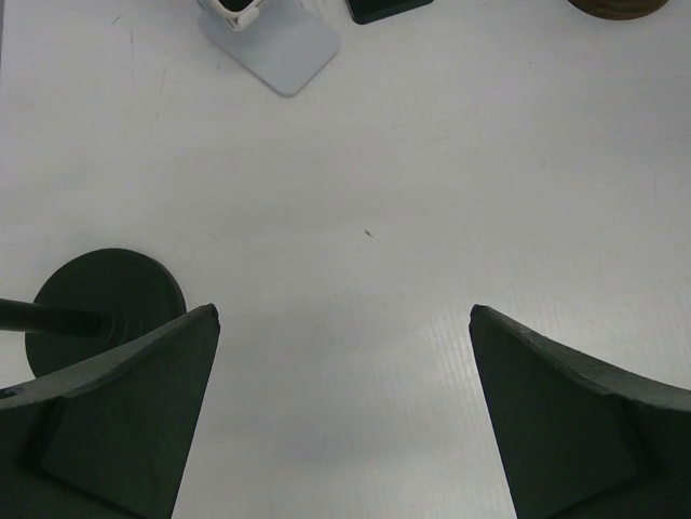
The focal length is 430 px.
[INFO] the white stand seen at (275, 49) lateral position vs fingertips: left: 2 inches
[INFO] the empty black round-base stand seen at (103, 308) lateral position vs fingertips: left: 7 inches
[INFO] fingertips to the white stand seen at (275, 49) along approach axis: 10 inches
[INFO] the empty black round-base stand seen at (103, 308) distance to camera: 11 inches
